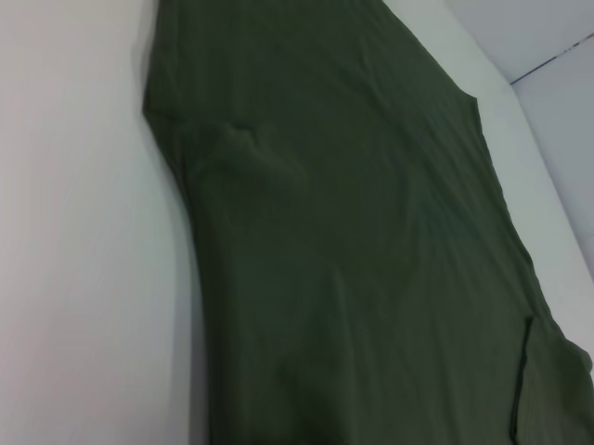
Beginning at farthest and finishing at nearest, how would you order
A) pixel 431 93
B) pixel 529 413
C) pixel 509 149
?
pixel 509 149 > pixel 431 93 > pixel 529 413

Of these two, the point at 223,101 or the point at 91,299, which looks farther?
the point at 223,101

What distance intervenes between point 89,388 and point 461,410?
25.4 cm

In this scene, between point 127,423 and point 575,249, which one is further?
point 575,249

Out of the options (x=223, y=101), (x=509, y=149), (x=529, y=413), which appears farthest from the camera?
(x=509, y=149)

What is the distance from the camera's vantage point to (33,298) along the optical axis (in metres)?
0.181

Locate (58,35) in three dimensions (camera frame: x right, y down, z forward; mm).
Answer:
(-98, -81, 243)

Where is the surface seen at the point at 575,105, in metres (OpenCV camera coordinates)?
(0.514, -0.218, 1.031)

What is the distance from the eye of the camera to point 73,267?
7.76 inches

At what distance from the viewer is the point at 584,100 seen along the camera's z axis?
1023 millimetres

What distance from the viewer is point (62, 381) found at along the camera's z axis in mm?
176

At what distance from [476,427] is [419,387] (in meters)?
0.068

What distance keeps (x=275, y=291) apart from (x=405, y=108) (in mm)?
351

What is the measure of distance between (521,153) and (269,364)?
0.799 m

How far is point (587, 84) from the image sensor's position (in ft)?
3.372

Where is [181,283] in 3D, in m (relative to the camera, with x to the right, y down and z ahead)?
(-0.045, 0.024, 0.231)

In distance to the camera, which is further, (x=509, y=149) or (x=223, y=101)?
(x=509, y=149)

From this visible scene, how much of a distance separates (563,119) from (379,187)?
770mm

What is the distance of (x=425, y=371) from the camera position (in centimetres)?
34.2

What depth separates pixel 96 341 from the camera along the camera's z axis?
0.627ft

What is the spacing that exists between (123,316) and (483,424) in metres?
0.270

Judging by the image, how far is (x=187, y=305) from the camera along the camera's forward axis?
0.228m

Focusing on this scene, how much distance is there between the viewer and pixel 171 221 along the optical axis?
243mm
